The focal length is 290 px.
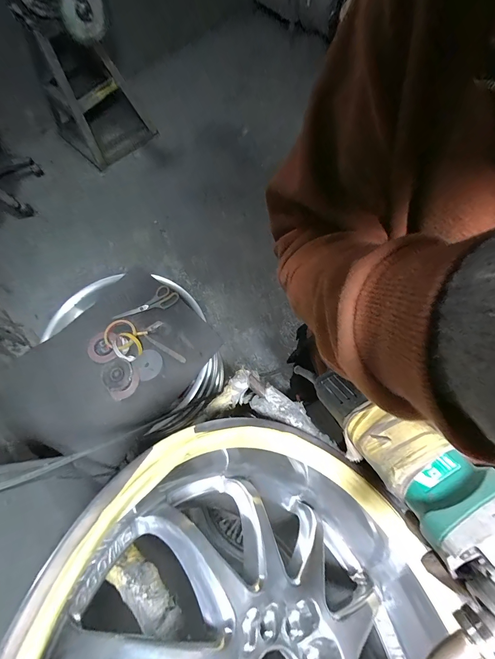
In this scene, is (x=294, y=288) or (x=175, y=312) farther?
(x=175, y=312)

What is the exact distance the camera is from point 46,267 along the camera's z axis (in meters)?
1.320

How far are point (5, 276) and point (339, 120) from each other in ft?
5.250

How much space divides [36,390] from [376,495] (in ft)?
2.896

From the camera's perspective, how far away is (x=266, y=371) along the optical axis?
1.184m

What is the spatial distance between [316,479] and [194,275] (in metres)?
1.075

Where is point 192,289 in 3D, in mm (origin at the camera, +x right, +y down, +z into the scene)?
(-239, -176, 1276)

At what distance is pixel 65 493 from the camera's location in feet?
2.192

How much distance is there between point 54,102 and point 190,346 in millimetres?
1473

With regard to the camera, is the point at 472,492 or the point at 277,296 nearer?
the point at 472,492

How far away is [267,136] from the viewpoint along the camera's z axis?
5.100ft

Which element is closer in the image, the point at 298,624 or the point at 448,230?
the point at 448,230

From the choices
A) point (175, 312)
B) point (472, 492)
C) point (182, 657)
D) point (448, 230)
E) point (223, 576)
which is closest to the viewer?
point (448, 230)

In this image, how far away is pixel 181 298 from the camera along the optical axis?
2.832ft

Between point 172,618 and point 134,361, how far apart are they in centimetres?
54.4

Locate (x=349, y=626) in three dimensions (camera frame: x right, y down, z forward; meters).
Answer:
(0.108, 0.315, 0.309)

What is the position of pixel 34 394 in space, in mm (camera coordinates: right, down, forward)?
(-600, 184, 820)

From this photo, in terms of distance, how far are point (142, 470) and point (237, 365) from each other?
92.7cm

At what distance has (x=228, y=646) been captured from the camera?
0.248 m

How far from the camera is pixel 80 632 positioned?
0.769 ft

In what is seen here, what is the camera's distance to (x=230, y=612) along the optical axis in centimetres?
26.2

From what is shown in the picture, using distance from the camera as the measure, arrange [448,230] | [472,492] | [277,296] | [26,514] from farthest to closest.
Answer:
[277,296] > [26,514] > [472,492] > [448,230]

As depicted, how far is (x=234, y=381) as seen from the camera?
0.484 m
